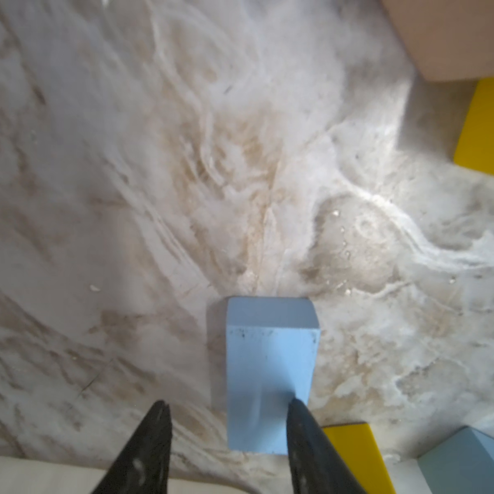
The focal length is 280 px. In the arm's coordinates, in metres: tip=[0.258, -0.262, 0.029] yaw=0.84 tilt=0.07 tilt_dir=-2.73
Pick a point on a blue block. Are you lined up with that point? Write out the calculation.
Blue block: at (267, 368)
Spot straight below the gripper: (231, 408)
Gap right in the picture ~ 0.012 m
Gap up in the picture ~ 0.018 m
Picture right, in the arm's axes = (cos(yaw), sin(yaw)) = (cos(0.84), sin(0.84)) = (0.667, 0.745)
Picture up, in the arm's axes = (-sin(yaw), cos(yaw)) = (-0.745, 0.667)
Move = gap right * picture right + gap up * picture up = 0.012 * (0.667, 0.745) + 0.018 * (-0.745, 0.667) = (-0.005, 0.021) m
Target = tip + move = (0.258, -0.262) + (-0.005, 0.021) = (0.253, -0.241) m
Distance to move = sqrt((-0.005)**2 + 0.021**2) = 0.022 m
Lined up (within 0.02 m)? 0.022 >= 0.02, so no
